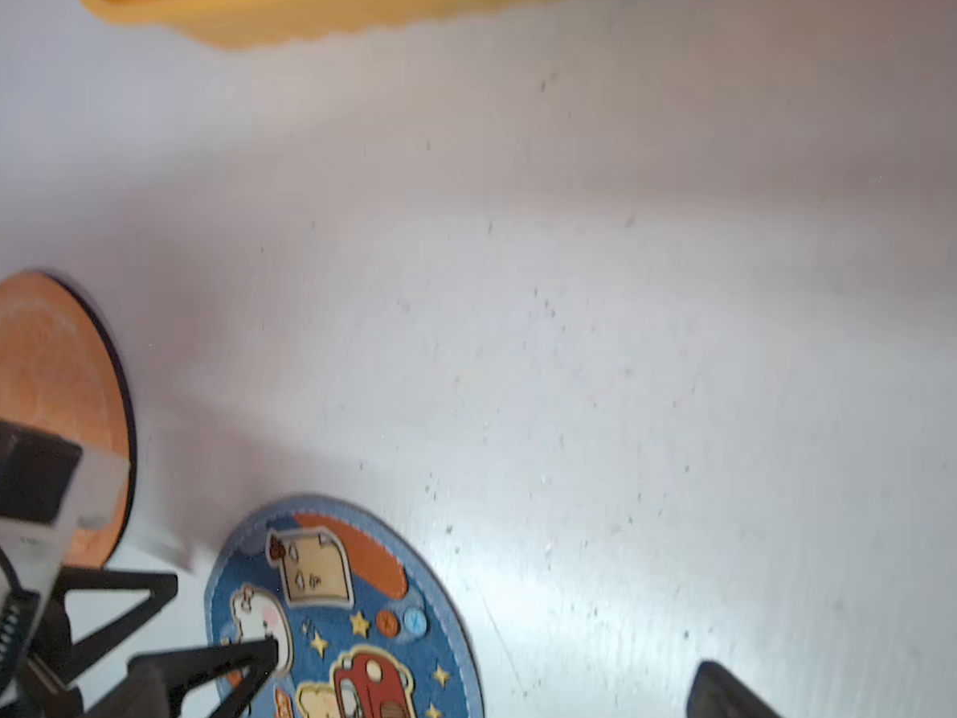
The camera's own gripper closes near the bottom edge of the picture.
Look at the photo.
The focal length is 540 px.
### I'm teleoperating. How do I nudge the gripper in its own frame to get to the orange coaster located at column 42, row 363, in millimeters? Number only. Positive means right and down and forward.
[-289, 71, 291]

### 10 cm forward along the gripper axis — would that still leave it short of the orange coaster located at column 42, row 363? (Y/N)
Y

